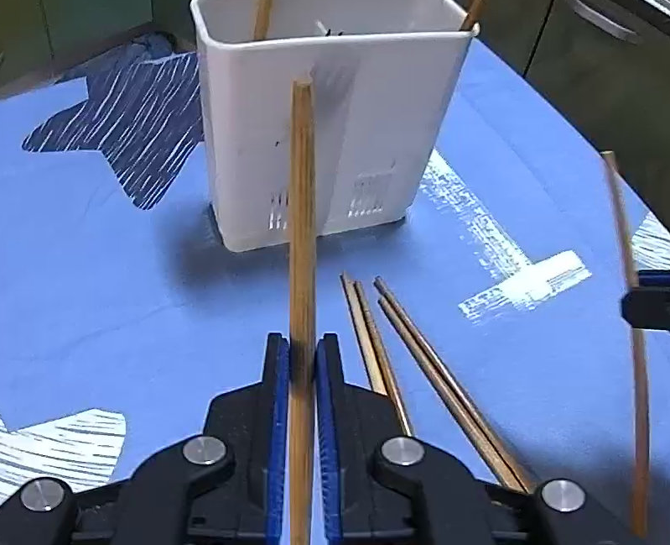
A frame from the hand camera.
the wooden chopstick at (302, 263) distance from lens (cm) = 14.0
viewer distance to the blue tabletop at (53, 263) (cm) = 31.1
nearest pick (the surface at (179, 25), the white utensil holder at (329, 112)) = white utensil holder at (329, 112)
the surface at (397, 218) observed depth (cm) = 36.7
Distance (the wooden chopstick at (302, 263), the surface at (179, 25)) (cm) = 171.8
